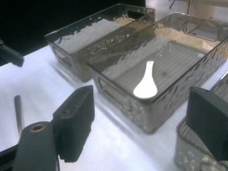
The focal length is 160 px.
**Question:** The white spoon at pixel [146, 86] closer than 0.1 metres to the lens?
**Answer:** no

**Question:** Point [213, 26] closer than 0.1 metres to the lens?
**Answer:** no

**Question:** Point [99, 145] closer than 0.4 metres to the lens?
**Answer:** yes

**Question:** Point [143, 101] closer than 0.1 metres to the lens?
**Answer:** no

